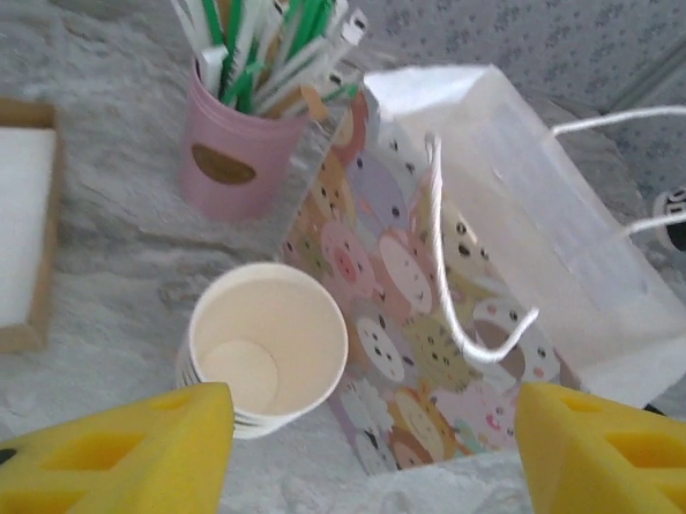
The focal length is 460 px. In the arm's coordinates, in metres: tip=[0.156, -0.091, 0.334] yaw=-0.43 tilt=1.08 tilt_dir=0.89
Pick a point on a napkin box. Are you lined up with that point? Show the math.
Napkin box: at (16, 238)
Spot straight below the gripper: (200, 495)
Gap right in the image: about -0.172 m
Gap up in the image: about 0.164 m
Image right, in the arm's axes = (cos(yaw), sin(yaw)) = (cos(-0.43), sin(-0.43)) = (0.909, -0.417)
Image up, in the arm's axes = (-sin(yaw), cos(yaw)) = (0.417, 0.909)
Move = gap right * image right + gap up * image up = -0.172 * (0.909, -0.417) + 0.164 * (0.417, 0.909) = (-0.088, 0.221) m
New position = tip + move = (0.156, -0.091) + (-0.088, 0.221) = (0.068, 0.130) m
Distance to move = sqrt((-0.088)^2 + 0.221^2) = 0.238 m
Lined up (within 0.02 m)? 0.238 >= 0.02, so no
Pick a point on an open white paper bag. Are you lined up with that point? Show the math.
Open white paper bag: at (513, 191)
Spot straight below the gripper: (200, 495)
Gap right in the image: about 0.155 m
Gap up in the image: about 0.182 m
Image right, in the arm's axes = (cos(yaw), sin(yaw)) = (cos(-0.43), sin(-0.43)) = (0.909, -0.417)
Image up, in the arm's axes = (-sin(yaw), cos(yaw)) = (0.417, 0.909)
Move = gap right * image right + gap up * image up = 0.155 * (0.909, -0.417) + 0.182 * (0.417, 0.909) = (0.217, 0.101) m
New position = tip + move = (0.156, -0.091) + (0.217, 0.101) = (0.373, 0.010) m
Distance to move = sqrt(0.217^2 + 0.101^2) = 0.239 m
Lined up (within 0.02 m)? 0.239 >= 0.02, so no
